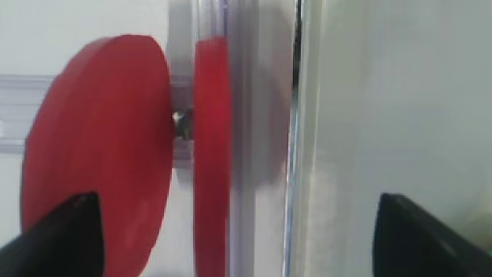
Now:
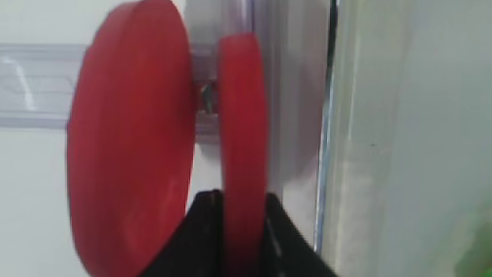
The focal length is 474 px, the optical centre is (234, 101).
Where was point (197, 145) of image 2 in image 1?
[174, 169]
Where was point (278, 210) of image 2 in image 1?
on the gripper
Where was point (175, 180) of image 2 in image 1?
[153, 200]
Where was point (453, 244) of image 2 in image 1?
hidden
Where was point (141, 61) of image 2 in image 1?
[126, 90]
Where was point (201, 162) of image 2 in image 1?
[178, 187]
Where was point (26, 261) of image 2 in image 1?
out of view
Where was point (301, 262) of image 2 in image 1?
on the gripper
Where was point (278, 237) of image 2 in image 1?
on the gripper
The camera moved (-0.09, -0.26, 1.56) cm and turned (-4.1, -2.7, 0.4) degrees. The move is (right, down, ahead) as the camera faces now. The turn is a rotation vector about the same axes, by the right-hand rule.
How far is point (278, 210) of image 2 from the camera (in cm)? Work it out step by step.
Match in image 1: it moves with the camera, so can't triangulate
Depth: about 10.5 cm
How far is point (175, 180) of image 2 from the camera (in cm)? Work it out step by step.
Match in image 1: (153, 200)
Lens distortion: small
Corrected for the turn = (153, 200) rotated by (4.1, 2.7, -0.4) degrees = (177, 165)
Parallax in y = 165 - 180 = -15 px
Pixels from centre = 165 - 101 = 64 px
Depth = (focal length * move down - pixels from centre * move ahead) / parallax = (474 * (-0.26) - 64 * 1.56) / (-15) = (-123.24 - 99.84) / (-15) = -223.08 / (-15) = 14.9 cm
